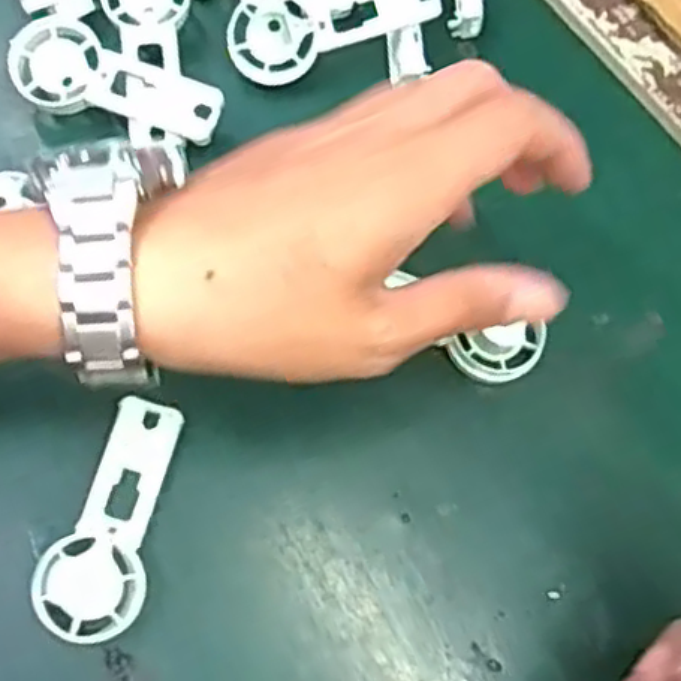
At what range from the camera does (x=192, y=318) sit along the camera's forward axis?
26.5 cm

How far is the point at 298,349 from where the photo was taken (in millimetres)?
278

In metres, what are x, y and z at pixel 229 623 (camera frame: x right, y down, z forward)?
(-0.043, 0.109, 0.358)

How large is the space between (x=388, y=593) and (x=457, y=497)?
48 millimetres

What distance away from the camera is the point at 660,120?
447 millimetres

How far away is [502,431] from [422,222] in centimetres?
13.6

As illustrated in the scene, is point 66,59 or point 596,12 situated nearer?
point 66,59

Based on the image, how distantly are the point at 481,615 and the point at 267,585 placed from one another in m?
0.084

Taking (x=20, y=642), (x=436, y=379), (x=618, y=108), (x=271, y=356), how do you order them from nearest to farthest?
(x=271, y=356) → (x=20, y=642) → (x=436, y=379) → (x=618, y=108)

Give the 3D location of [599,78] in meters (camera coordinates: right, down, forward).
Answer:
(0.122, -0.124, 0.447)

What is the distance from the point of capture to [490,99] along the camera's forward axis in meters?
0.294

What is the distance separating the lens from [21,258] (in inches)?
10.72

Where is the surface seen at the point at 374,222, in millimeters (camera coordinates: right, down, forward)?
(10, -35, 274)

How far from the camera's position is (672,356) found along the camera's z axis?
404 mm

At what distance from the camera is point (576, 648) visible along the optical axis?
0.365m

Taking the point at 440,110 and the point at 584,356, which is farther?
the point at 584,356

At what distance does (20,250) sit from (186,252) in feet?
0.168

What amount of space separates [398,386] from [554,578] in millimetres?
98

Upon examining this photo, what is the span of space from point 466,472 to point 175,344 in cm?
16.2

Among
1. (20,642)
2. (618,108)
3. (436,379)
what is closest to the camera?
(20,642)

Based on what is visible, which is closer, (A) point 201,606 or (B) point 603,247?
(A) point 201,606

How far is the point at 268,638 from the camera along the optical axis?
0.356 meters

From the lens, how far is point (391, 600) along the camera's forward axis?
364 mm
